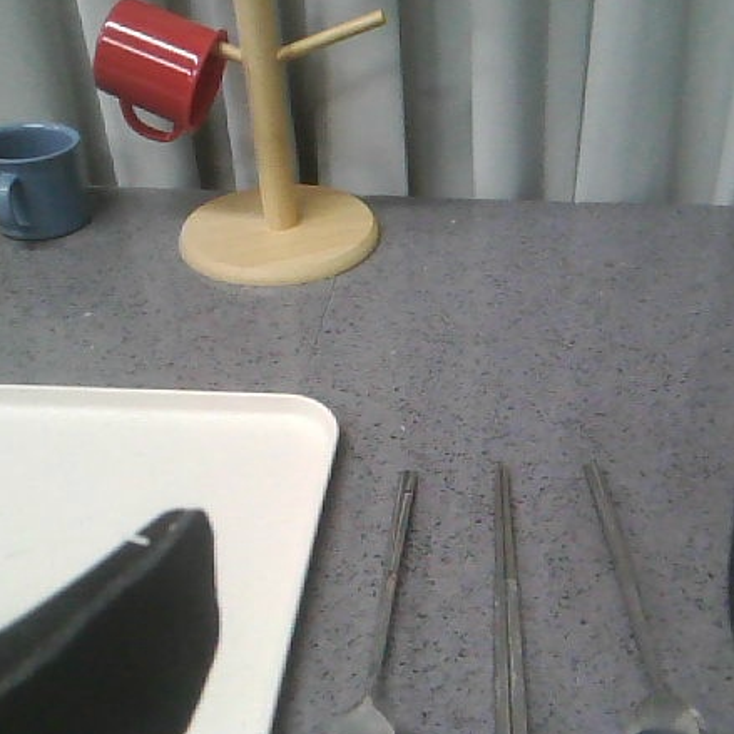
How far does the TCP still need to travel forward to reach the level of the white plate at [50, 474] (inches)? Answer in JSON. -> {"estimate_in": 10.6}
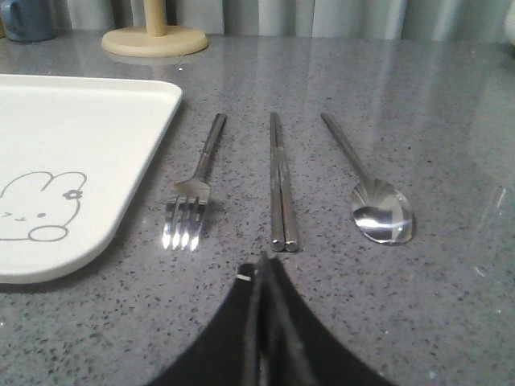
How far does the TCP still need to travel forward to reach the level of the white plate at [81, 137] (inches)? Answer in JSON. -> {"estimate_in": 8.3}
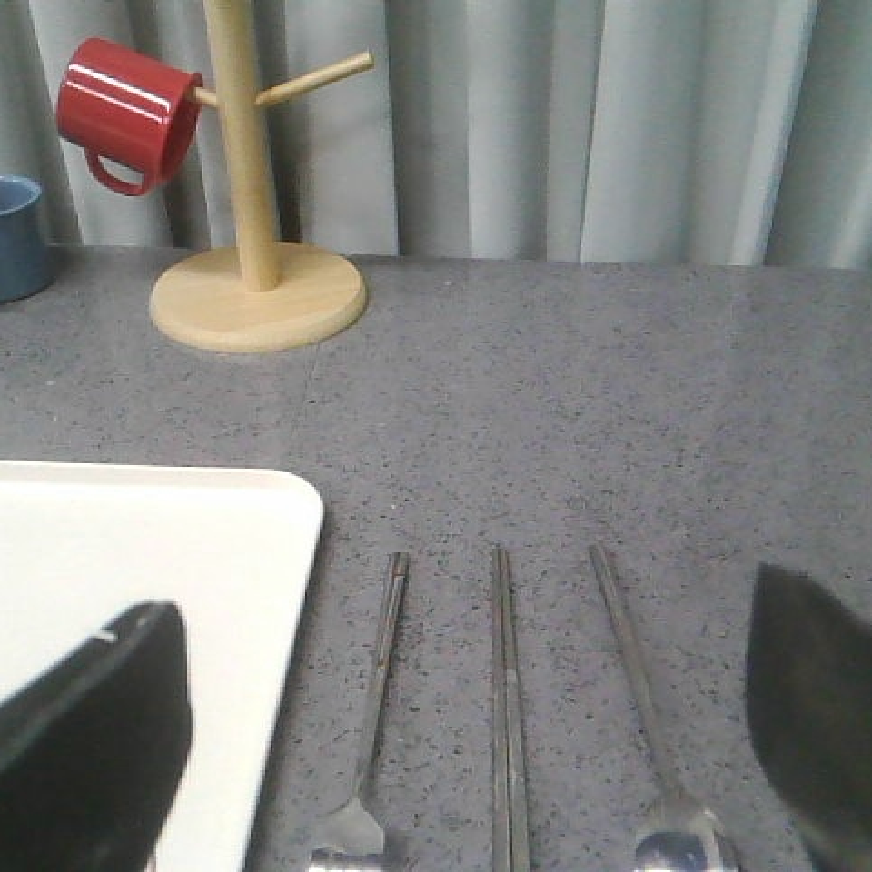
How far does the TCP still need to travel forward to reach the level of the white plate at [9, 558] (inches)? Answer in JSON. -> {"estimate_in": 10.6}
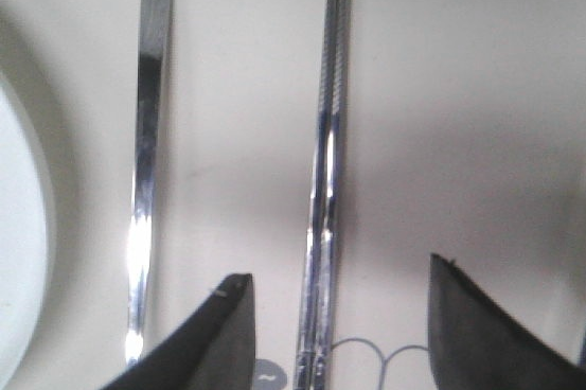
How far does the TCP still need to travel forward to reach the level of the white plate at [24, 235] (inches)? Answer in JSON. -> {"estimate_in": 2.2}
